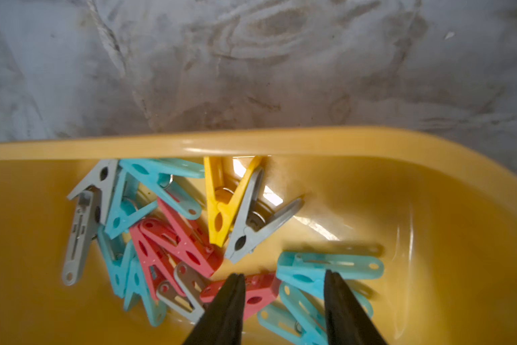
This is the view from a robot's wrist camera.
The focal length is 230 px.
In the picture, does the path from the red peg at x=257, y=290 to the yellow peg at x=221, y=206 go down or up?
up
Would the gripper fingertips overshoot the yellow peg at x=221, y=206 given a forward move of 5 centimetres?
Yes.
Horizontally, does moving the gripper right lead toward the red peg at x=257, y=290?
No.
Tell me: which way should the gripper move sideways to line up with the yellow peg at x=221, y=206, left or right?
left
